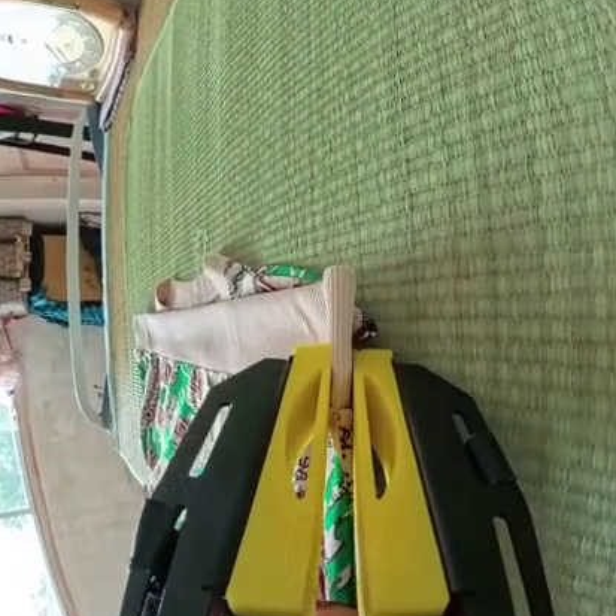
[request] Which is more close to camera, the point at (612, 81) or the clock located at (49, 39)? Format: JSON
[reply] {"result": "point at (612, 81)"}
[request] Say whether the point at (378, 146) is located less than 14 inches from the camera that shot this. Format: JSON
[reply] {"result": true}
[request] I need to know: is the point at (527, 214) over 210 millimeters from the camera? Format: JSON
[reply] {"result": false}
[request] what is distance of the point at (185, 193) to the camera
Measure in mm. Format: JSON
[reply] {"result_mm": 379}
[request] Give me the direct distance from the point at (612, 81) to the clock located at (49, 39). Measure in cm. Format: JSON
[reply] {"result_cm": 94.4}
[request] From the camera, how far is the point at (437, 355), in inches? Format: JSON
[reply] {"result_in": 5.4}
